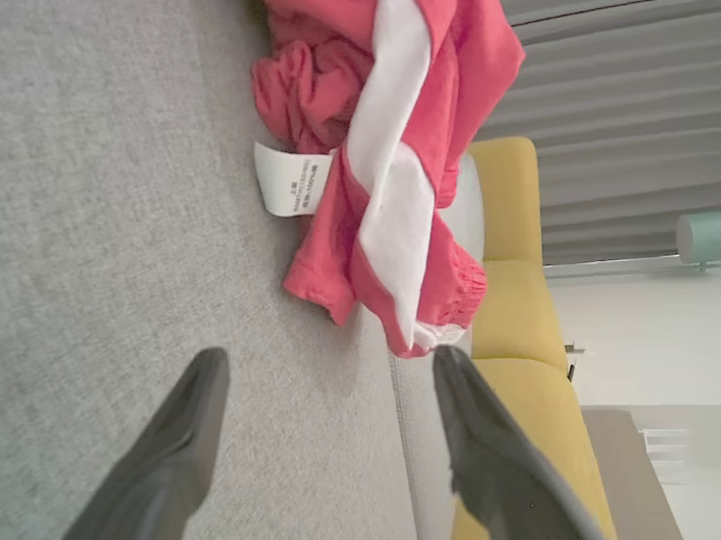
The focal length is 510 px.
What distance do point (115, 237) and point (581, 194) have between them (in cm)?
379.5

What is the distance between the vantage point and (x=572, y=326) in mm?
2680

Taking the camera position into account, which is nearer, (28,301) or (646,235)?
(28,301)

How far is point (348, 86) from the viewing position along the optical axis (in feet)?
0.660

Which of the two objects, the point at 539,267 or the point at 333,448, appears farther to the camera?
the point at 539,267

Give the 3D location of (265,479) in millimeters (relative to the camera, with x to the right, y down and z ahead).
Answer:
(-35, 78, 181)

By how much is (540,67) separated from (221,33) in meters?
3.604

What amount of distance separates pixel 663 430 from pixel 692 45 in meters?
2.483

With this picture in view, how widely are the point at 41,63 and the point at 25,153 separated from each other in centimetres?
2.2

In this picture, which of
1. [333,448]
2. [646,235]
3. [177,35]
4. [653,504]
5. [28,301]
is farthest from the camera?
[646,235]

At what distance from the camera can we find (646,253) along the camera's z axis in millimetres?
3581

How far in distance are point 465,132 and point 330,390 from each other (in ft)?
0.445

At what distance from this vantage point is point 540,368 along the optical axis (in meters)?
1.668

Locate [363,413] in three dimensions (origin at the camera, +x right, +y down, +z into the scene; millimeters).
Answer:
(2, 87, 301)

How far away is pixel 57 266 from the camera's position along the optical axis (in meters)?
0.111

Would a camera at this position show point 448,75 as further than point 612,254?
No

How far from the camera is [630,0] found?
319.7cm

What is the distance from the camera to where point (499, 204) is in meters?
2.835

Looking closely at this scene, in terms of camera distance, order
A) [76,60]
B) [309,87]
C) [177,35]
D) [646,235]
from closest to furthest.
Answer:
1. [76,60]
2. [177,35]
3. [309,87]
4. [646,235]

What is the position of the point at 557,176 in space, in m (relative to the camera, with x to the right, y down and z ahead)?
(1.314, -0.618, 3.560)

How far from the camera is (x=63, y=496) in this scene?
0.104m

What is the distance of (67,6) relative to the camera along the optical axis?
0.403 feet

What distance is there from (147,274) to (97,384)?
0.110 feet
